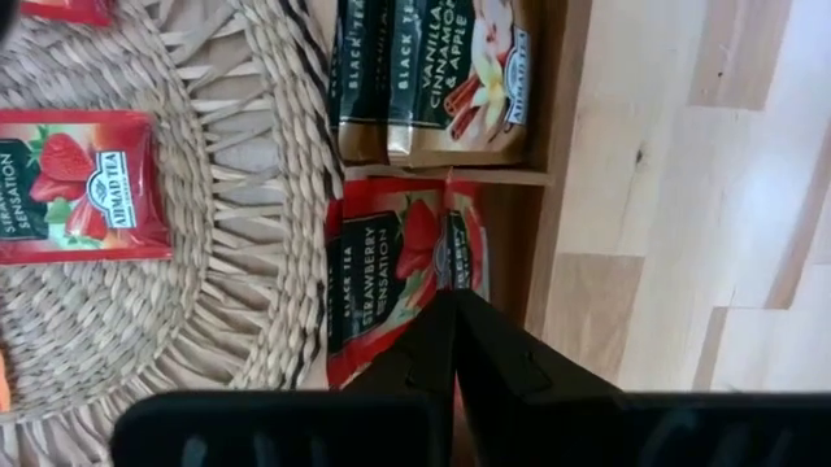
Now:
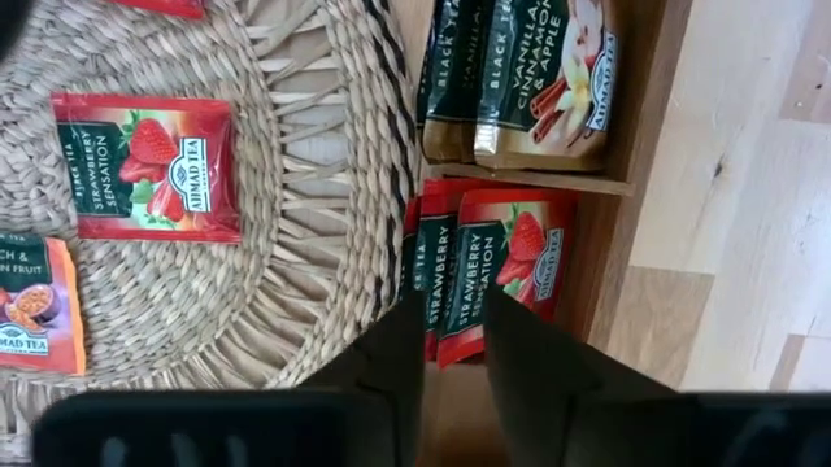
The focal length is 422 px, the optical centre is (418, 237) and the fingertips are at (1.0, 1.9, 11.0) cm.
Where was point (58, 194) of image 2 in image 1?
out of view
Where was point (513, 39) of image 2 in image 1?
[419, 39]
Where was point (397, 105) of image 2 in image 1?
[324, 109]
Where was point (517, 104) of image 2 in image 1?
[429, 103]
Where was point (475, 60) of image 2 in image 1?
[384, 61]
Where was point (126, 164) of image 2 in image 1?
[37, 182]
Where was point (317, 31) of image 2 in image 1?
[236, 36]
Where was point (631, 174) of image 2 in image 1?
[551, 165]
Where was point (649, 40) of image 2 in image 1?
[558, 36]
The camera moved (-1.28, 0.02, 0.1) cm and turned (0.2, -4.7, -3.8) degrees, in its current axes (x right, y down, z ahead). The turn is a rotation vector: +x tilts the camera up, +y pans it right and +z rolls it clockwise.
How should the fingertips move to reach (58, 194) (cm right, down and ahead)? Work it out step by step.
Match in image 1: out of view, so can't triangulate
Estimated depth ≈ 20.0 cm
Right of the camera ≈ -17.3 cm
Down from the camera ≈ -2.1 cm
Offset = (right, down, depth) - fingertips = (-17.3, -2.1, 20.0) - (1.0, 1.9, 11.0) = (-18.3, -4.0, 9.0) cm
Between the fingers? no
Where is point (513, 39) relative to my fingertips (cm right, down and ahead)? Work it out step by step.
Match in image 1: (419, 39)
Lens distortion: small
Corrected for the turn = (419, 39) rotated by (-0.2, 4.7, 3.8) degrees = (467, 41)
Shift in x = 467 - 513 = -46 px
Pixels from centre = 467 - 418 = 49 px
Depth = (focal length · move right - pixels from centre · move ahead) / shift = (422 · (-1.28) - 49 · 0.1) / (-46) = (-540.16 - 4.9) / (-46) = -545.06 / (-46) = 11.8 cm
Right of the camera = (x - centre x) · depth / focal length = (513 - 418) · 11.8 / 422 = 2.7 cm
Down from the camera = (y - centre y) · depth / focal length = (39 - 237) · 11.8 / 422 = -5.5 cm
Offset = (right, down, depth) - fingertips = (2.7, -5.5, 11.8) - (1.0, 1.9, 11.0) = (1.7, -7.4, 0.8) cm
Between the fingers? no
